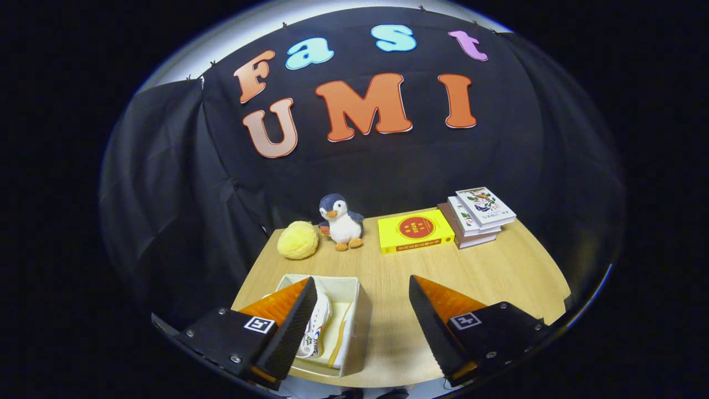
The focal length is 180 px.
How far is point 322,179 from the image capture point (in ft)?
2.782

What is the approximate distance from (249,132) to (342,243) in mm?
793

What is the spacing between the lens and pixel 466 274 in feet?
1.442

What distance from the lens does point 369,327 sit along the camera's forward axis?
35.7cm

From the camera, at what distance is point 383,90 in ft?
1.909

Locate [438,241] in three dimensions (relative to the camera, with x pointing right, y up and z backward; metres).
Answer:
(0.266, -0.136, -0.573)

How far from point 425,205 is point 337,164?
0.476 m

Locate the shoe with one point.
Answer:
(314, 332)

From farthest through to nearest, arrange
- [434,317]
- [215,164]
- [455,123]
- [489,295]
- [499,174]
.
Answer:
[215,164] > [499,174] > [455,123] > [489,295] > [434,317]

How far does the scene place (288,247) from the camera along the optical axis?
59.7 centimetres

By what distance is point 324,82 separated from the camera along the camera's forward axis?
1.903 feet

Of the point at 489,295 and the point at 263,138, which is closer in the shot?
the point at 489,295

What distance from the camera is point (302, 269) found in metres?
0.598

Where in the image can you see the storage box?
(350, 311)

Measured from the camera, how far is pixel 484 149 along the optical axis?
2.161 ft

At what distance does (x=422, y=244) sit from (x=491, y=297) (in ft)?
1.030

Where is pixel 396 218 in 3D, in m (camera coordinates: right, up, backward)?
(0.144, -0.055, -0.722)

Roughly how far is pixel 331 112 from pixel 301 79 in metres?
0.252

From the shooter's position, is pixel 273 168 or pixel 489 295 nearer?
pixel 489 295
